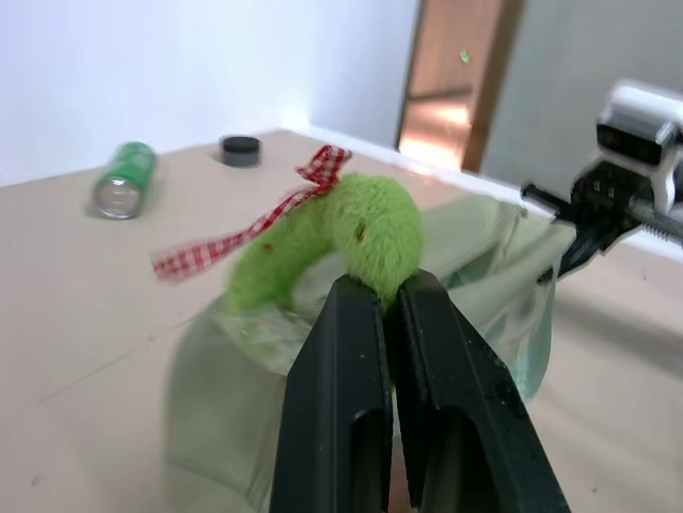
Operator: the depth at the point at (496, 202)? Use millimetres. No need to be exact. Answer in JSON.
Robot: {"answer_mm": 260}
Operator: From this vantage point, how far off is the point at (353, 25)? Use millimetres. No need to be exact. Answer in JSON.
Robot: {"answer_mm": 929}
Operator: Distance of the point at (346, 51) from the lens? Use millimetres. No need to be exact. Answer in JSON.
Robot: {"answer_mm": 946}
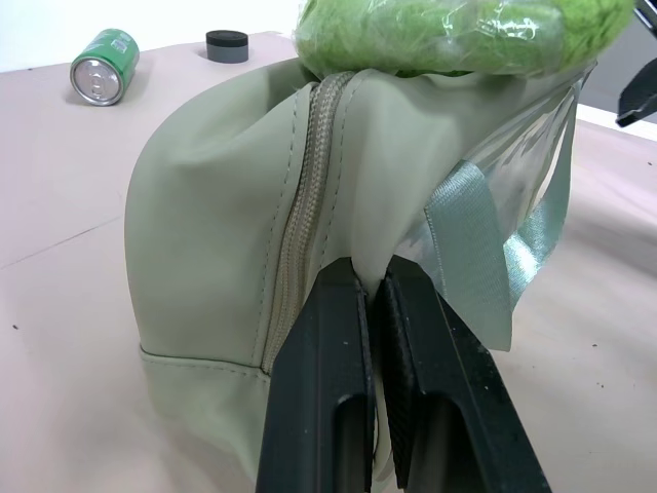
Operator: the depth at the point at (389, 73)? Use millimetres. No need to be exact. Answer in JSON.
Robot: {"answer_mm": 97}
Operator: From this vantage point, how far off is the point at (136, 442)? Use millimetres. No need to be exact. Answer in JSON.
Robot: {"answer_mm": 171}
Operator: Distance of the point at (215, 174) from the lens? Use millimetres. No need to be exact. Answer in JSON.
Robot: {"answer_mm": 101}
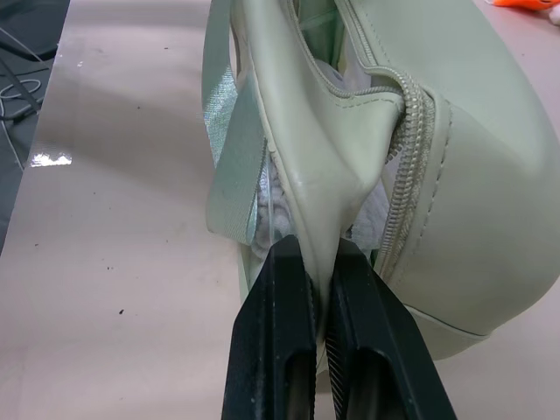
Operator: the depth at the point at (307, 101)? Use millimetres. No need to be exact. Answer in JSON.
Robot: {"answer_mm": 82}
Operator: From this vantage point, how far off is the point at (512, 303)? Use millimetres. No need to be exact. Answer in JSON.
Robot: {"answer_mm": 101}
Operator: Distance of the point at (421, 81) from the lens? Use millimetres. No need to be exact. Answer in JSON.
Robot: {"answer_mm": 88}
